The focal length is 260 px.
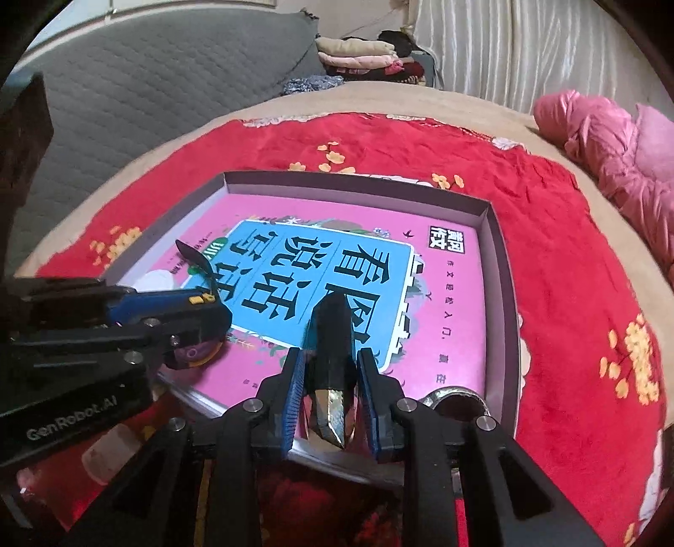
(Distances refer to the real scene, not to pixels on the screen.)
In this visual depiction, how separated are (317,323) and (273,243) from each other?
0.106 meters

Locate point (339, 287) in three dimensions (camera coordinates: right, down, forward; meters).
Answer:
(0.005, -0.001, 0.178)

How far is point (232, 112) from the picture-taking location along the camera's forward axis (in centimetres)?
75.5

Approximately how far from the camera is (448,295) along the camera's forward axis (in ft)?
0.546

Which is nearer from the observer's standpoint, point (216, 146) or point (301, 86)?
point (216, 146)

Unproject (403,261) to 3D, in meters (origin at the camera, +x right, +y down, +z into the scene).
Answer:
(0.054, -0.020, 0.191)

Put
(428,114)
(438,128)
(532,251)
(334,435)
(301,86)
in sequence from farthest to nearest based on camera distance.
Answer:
(301,86) → (428,114) → (438,128) → (532,251) → (334,435)

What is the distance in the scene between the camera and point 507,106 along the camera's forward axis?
5.078ft

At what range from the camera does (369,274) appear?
18.4cm

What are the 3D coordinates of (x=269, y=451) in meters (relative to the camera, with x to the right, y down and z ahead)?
(-0.019, 0.048, 0.065)

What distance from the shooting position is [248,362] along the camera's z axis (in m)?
0.143

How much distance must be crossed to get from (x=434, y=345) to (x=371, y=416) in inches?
3.24

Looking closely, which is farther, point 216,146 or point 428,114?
point 428,114

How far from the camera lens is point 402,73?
48.74 inches

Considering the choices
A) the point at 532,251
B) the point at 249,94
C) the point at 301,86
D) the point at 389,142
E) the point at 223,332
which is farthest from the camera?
the point at 301,86

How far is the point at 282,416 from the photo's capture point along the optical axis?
0.075m

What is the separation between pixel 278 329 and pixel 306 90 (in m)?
1.307

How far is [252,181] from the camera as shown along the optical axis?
0.906 ft

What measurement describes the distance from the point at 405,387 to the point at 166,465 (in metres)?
0.115

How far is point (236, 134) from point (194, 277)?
439 millimetres

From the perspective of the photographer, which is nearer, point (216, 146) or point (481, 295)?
point (481, 295)

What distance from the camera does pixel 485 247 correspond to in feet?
0.618

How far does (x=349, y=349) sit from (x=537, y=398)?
12.4cm
